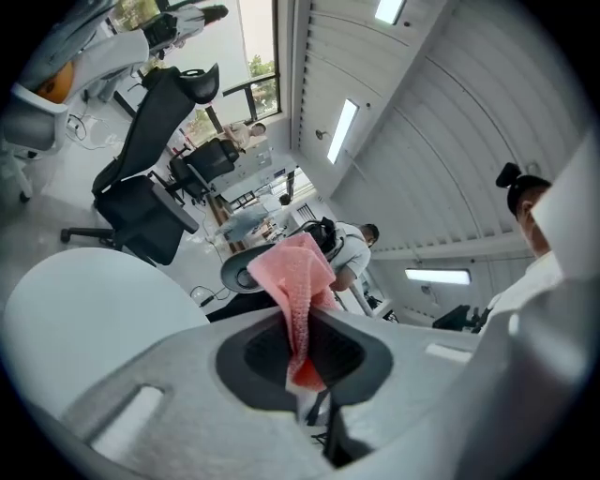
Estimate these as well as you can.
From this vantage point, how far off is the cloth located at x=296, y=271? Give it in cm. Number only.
9.5
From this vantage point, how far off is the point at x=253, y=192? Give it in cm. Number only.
426.5
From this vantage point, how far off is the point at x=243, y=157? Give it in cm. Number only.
264.4
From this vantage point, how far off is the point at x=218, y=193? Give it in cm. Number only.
316.0
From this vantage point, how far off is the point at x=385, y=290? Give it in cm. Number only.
355.1
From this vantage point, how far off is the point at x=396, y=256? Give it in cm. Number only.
253.4
